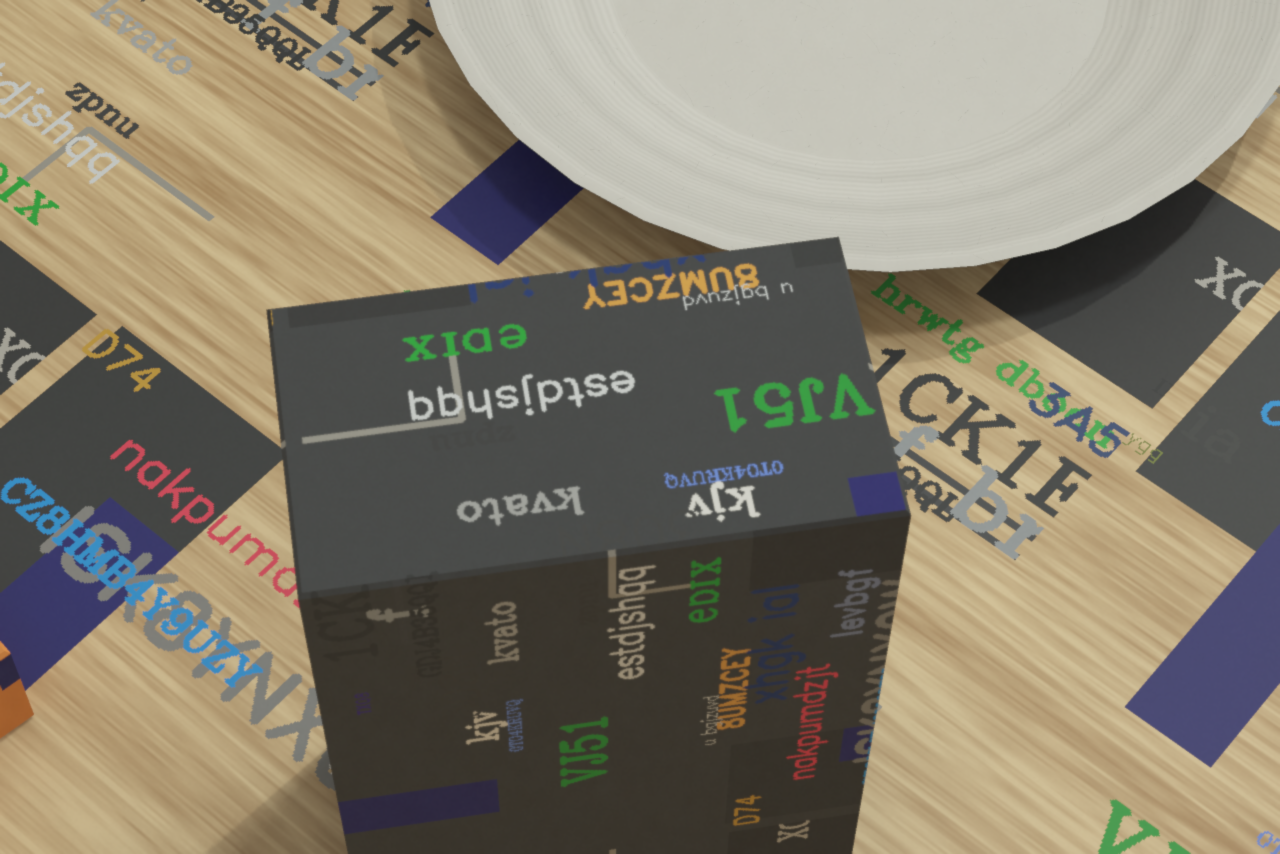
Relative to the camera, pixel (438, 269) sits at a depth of 26.2 in.
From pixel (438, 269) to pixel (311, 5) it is 3.8 in.
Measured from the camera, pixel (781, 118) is 27.1 in away.
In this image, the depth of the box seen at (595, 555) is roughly 17.1 in.
